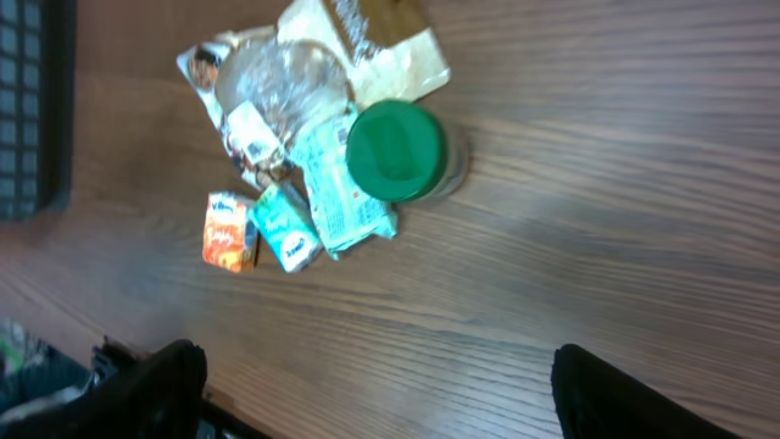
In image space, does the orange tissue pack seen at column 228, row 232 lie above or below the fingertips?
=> above
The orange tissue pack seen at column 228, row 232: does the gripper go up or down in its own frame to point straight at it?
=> down
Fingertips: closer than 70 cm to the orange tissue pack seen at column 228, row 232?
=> yep
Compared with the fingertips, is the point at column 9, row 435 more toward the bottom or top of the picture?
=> bottom
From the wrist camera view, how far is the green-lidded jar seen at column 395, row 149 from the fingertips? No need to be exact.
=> 18 cm
